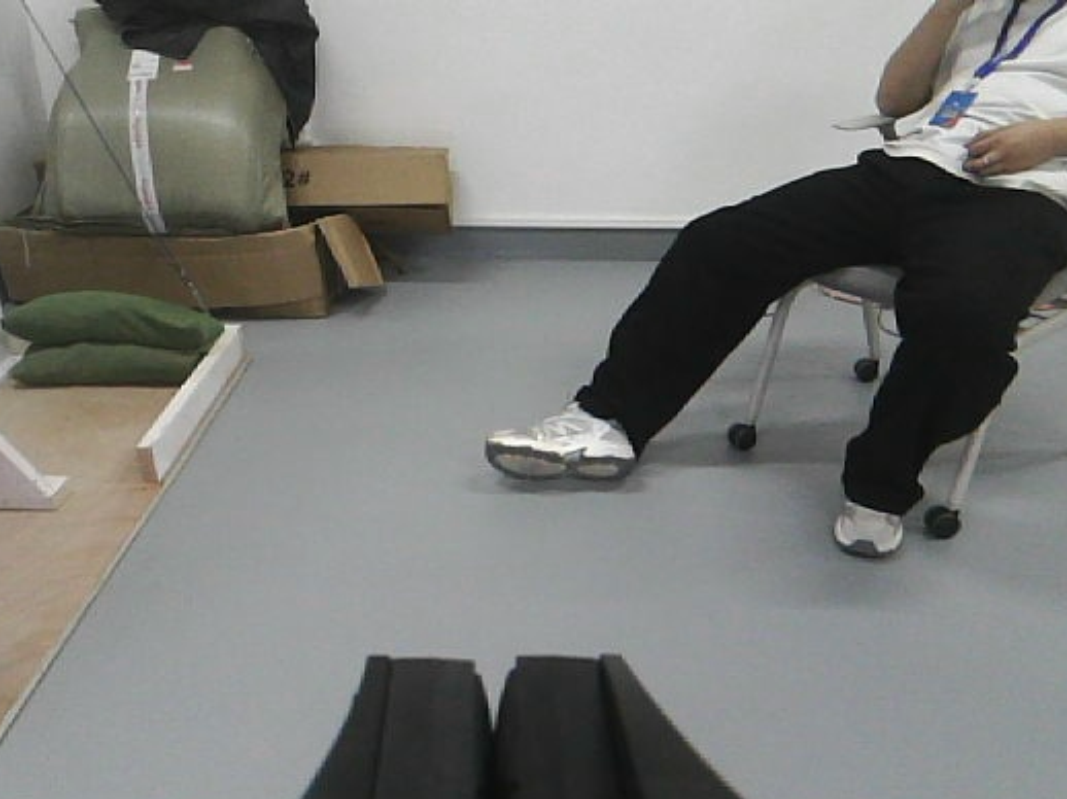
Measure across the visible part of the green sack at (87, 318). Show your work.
Physical size ≈ 47.3 cm
Endpoints: (5, 315), (221, 324)
Size in pixels = √((221 - 5)² + (324 - 315)²) = 216 px
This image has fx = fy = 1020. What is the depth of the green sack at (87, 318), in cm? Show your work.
Distance = focal length · physical size / size in pixels = 1020 · 47.3 / 216 = 223.4 cm
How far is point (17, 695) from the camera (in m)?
1.452
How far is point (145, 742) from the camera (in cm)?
139.0
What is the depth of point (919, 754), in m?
1.368
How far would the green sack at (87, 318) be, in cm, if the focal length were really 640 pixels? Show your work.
Distance = focal length · physical size / size in pixels = 640 · 47.3 / 216 = 140.1 cm
